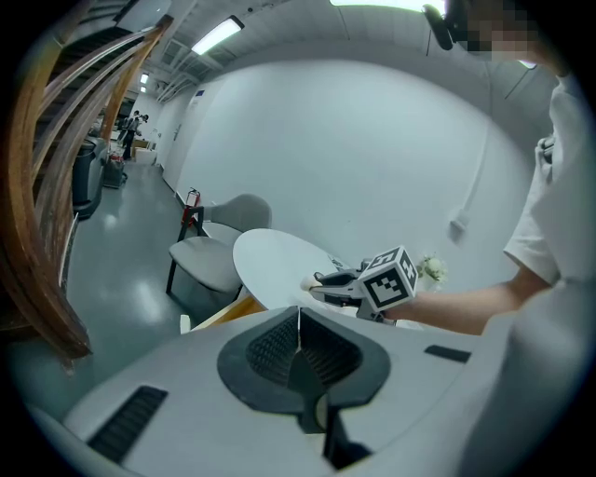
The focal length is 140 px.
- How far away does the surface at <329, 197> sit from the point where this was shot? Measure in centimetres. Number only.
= 81.3
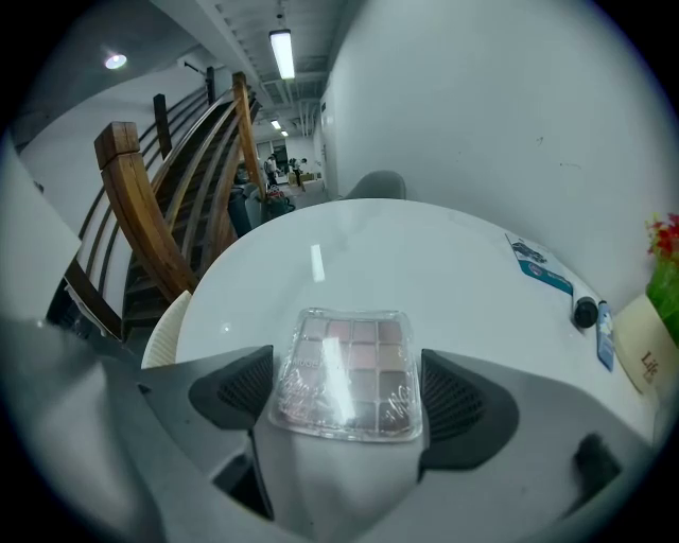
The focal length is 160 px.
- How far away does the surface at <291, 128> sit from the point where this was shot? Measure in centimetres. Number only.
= 318.2
